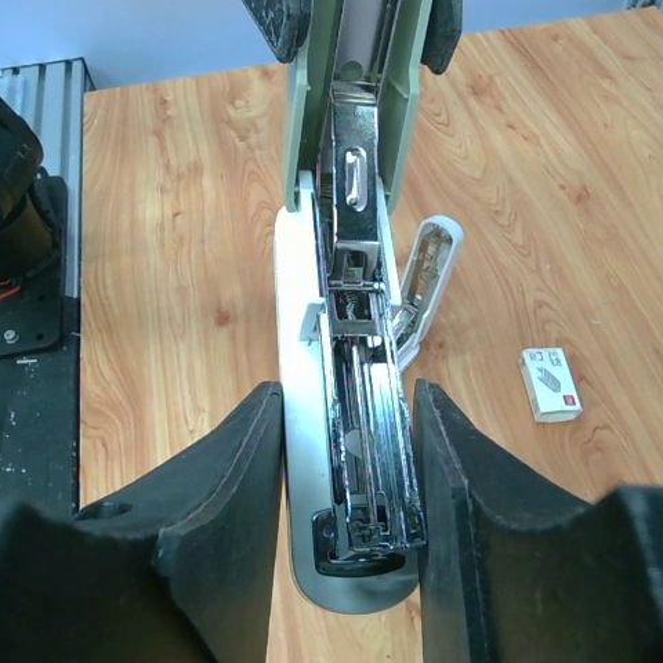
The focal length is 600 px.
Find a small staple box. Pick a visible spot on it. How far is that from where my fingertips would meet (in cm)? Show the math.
Where the fingertips would meet: pixel (322, 400), depth ≈ 14.9 cm
Small staple box: pixel (553, 397), depth ≈ 42.3 cm
Ahead = object depth - fingertip depth = 42.3 - 14.9 = 27.4 cm
Right of the fingertips ≈ 15.4 cm
Down from the fingertips ≈ 3.1 cm
Distance = √(ahead² + right² + down²) = √(27.4² + 15.4² + 3.1²) = 31.6 cm
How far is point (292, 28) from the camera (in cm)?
12.4
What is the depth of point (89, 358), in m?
0.467
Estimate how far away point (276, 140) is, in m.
0.611
